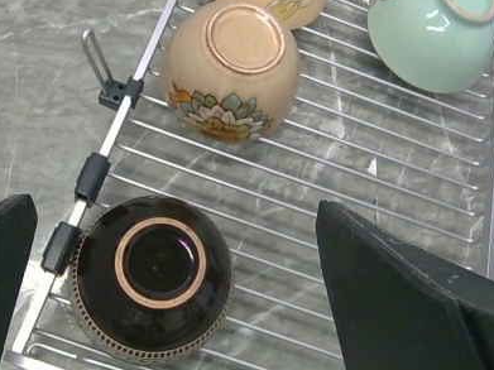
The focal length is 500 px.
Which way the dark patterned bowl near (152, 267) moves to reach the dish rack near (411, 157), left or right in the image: right.
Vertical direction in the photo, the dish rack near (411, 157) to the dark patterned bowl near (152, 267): down.
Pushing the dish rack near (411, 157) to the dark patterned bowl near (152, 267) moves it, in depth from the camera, closer
